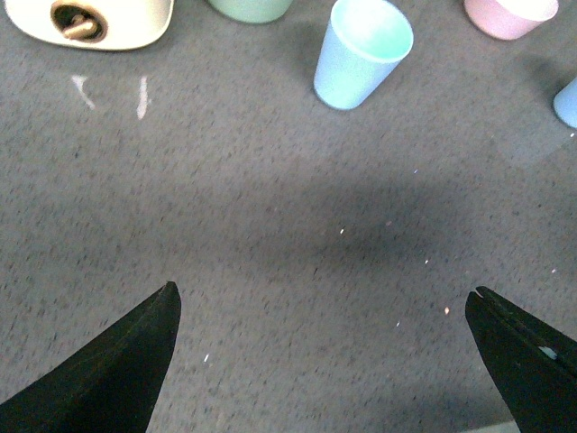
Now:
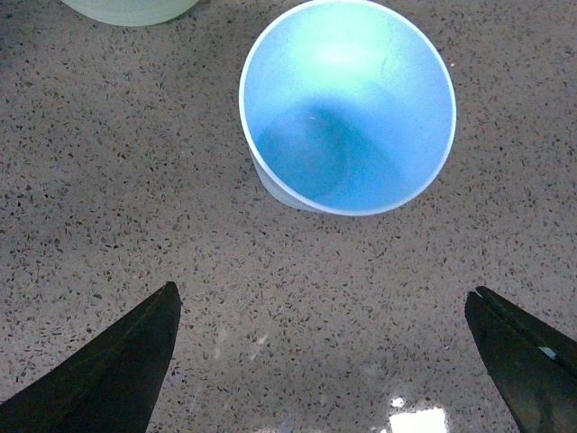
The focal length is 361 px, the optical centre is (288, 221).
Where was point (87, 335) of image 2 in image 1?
[233, 158]
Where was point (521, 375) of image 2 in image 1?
on the gripper
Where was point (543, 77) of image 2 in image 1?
[454, 67]
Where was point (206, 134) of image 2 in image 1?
[288, 74]
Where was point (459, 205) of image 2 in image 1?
[420, 119]
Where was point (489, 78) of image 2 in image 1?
[427, 65]
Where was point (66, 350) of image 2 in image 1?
[222, 164]
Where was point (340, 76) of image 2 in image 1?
[360, 37]
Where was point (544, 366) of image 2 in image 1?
on the gripper
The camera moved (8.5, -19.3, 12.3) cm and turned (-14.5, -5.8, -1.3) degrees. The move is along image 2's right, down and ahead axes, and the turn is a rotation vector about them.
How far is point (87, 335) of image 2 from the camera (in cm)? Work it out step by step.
Match in image 1: (233, 158)
Lens distortion: small
With the camera's turn undone = (233, 158) rotated by (14.5, 5.8, 1.3) degrees = (270, 57)
Parallax in y = 57 − 335 = -278 px
Pixels from centre = 57 − 221 = -164 px
Depth = (focal length × move down − pixels from centre × move ahead) / parallax = (361 × (-19.3) − (-164) × 12.3) / (-278) = (-6967.3 − (-2017.2)) / (-278) = -4950.1 / (-278) = 17.8 cm
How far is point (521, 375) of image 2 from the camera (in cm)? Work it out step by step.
Match in image 1: it moves with the camera, so can't triangulate
Depth ≈ 8.0 cm
